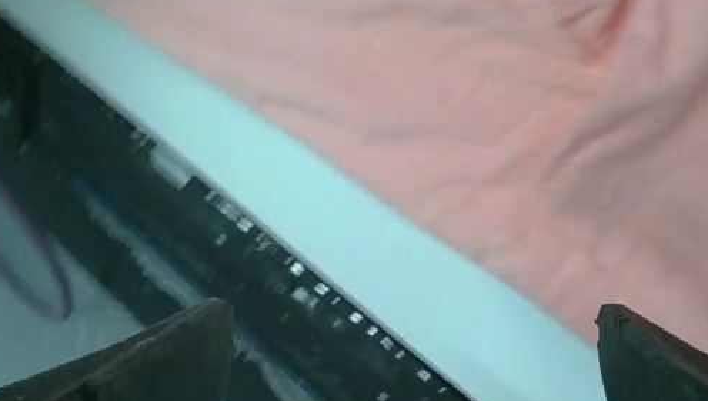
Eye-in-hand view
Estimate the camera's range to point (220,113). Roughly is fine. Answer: 31 cm.
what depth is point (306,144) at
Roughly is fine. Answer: 28 cm.
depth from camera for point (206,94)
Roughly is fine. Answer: 32 cm.
